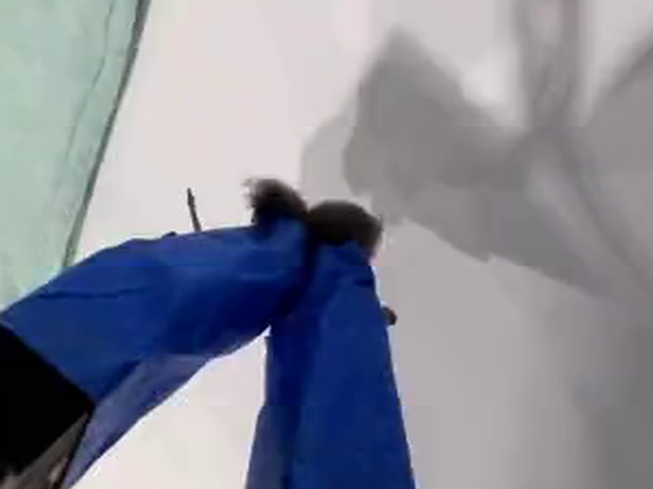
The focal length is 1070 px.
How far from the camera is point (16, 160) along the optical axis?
25.5 centimetres

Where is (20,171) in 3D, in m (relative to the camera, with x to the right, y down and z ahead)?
(-0.073, -0.017, 0.255)

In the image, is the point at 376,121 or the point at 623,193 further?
the point at 376,121

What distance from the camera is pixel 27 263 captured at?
262 mm

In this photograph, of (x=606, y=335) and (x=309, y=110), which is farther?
(x=309, y=110)

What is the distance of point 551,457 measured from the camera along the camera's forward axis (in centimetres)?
17.4

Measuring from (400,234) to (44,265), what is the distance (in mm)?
108

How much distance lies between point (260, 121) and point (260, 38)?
0.049 ft

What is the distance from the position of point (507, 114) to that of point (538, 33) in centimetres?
1.3

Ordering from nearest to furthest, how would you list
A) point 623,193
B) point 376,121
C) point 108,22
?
1. point 623,193
2. point 376,121
3. point 108,22

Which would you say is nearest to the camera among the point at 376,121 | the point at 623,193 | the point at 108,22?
the point at 623,193

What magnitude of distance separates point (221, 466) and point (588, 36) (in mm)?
123

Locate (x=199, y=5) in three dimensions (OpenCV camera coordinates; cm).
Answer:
(-2.4, -4.5, 20.7)

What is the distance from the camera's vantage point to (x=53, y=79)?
0.24m

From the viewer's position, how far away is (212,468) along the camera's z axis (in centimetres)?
23.4

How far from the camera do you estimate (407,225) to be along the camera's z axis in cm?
18.5

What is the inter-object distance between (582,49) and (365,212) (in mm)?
48

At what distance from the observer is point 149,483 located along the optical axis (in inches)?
9.87

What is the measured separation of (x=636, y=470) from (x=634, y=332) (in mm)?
22

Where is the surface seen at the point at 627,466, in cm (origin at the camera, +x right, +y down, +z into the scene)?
(4.7, 3.4, 16.6)

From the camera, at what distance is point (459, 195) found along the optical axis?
0.580 ft

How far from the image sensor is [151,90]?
8.71 inches

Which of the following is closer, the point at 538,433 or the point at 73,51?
the point at 538,433
